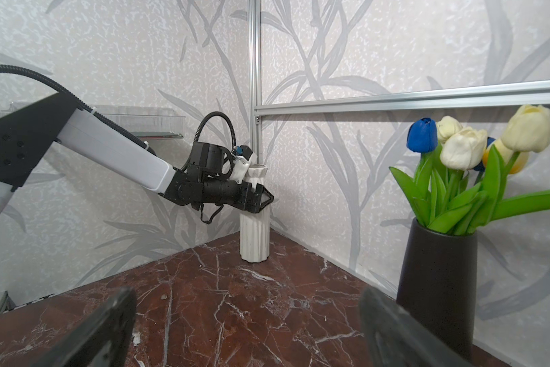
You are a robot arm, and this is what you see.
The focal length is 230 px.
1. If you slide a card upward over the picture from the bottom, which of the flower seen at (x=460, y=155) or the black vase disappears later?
the flower
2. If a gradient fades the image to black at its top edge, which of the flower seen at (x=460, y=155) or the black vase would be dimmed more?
the flower
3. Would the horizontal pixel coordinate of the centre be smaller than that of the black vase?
yes
